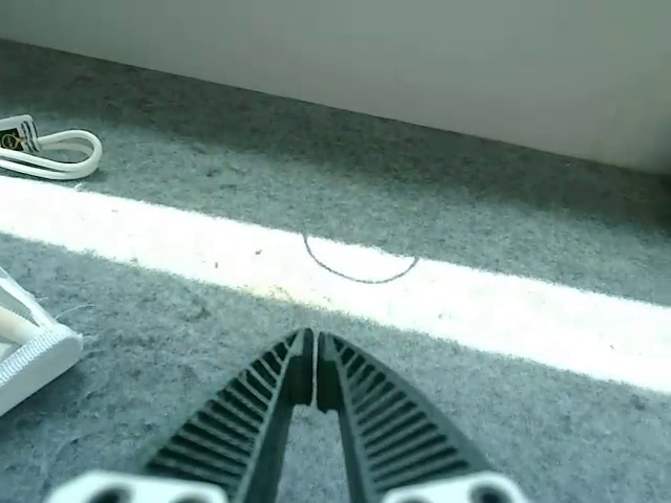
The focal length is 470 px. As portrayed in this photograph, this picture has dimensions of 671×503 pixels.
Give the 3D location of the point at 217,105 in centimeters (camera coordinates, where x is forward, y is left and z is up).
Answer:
(44.5, 12.1, 13.8)

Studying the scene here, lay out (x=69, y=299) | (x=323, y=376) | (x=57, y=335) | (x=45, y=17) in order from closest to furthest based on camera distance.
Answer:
(x=323, y=376), (x=57, y=335), (x=69, y=299), (x=45, y=17)

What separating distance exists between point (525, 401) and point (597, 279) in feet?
0.44

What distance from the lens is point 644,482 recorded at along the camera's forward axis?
10.14 inches

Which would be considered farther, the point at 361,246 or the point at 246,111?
the point at 246,111

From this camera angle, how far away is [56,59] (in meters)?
0.46

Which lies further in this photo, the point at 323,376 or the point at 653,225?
the point at 653,225

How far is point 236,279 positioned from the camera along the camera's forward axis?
12.34 inches

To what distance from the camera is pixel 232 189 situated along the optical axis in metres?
0.37

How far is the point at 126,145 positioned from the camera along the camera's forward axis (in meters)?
0.39

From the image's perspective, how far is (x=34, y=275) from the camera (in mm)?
294

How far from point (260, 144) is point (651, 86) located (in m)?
0.34

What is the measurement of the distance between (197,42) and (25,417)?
1.153 ft

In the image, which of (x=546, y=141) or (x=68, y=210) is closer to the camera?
(x=68, y=210)

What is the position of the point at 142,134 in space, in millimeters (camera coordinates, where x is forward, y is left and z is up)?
(401, 173, 100)

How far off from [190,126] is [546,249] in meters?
0.32

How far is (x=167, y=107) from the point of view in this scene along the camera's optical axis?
43.2cm

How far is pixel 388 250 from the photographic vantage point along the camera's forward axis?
0.35m

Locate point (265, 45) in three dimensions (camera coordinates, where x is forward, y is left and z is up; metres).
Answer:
(0.440, 0.075, 0.192)

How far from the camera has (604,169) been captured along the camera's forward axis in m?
0.47

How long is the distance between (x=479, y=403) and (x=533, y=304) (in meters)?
0.10

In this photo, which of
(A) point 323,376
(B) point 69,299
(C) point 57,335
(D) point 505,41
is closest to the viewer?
(A) point 323,376

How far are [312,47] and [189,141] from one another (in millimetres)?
142
